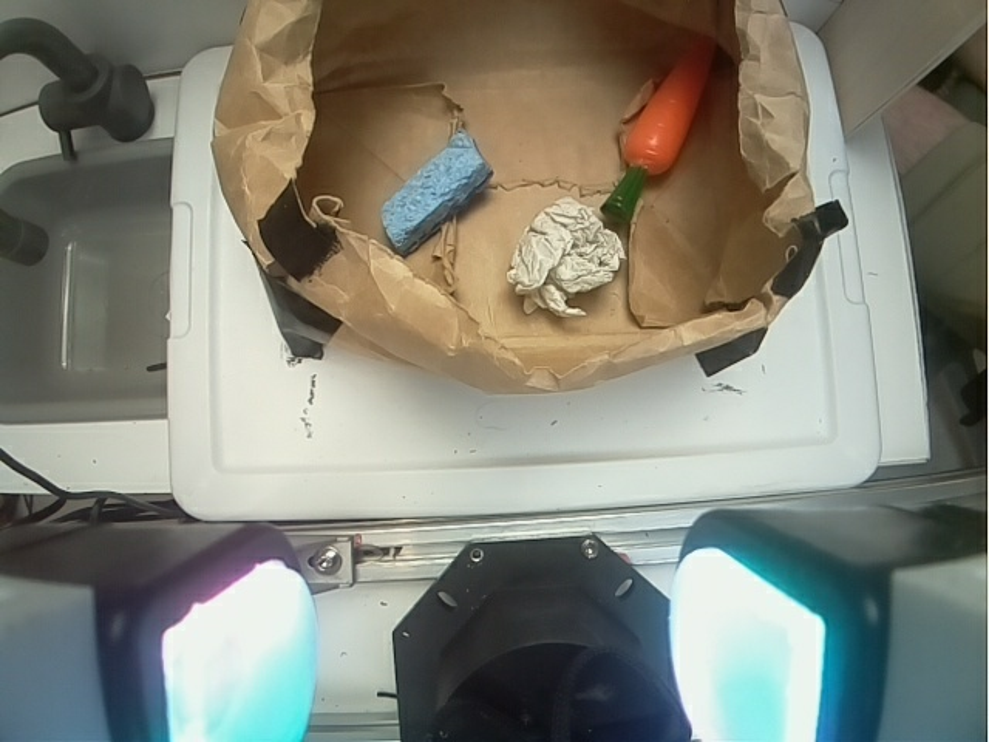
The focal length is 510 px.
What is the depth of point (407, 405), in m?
0.281
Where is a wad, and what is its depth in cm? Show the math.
Location: (566, 255)
Edges: (525, 231), (594, 288)
Size in pixels = sqrt((594 - 525)^2 + (288 - 231)^2) = 89 px
Actual size ≈ 4.7 cm
Distance from the camera = focal length * actual size / size in pixels = 510 * 4.7 / 89 = 26.9 cm
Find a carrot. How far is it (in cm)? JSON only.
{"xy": [665, 121], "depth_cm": 26.6}
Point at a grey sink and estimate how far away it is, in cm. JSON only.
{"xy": [78, 294], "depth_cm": 32.1}
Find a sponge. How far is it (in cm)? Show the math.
Location: (436, 190)
Edges: (414, 175), (455, 214)
Size in pixels = sqrt((455 - 414)^2 + (214 - 175)^2) = 57 px
Actual size ≈ 3.0 cm
Distance from the camera = focal length * actual size / size in pixels = 510 * 3.0 / 57 = 26.8 cm
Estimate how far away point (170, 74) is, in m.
0.319
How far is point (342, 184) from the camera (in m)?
0.291
